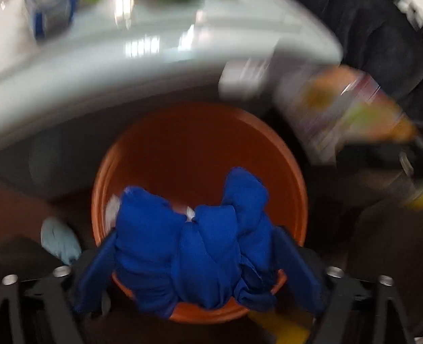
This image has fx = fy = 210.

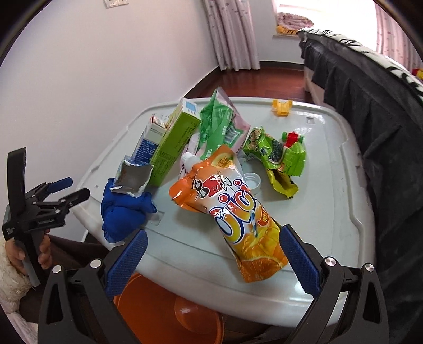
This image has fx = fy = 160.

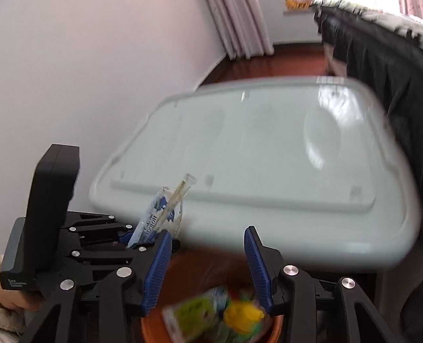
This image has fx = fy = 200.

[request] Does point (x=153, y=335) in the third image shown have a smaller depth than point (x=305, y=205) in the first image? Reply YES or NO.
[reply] NO
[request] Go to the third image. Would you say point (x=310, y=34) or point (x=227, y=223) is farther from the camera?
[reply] point (x=310, y=34)
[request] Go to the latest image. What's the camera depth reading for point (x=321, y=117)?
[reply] 34.9 cm
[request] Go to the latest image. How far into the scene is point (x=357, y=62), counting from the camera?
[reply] 40.4 cm
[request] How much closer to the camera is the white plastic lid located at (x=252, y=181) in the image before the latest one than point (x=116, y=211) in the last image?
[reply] 11.6 cm
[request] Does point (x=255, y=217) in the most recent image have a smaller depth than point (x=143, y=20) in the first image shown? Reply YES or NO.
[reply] NO
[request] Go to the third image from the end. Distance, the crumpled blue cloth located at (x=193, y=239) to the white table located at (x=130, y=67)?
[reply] 12.2 cm
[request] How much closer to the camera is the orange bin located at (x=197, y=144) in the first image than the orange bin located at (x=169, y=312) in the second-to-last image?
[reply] 11.6 cm
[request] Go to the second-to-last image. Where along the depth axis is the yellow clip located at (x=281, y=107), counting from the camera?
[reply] 31.0 cm
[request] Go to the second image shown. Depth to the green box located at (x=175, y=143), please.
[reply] 22.5 cm
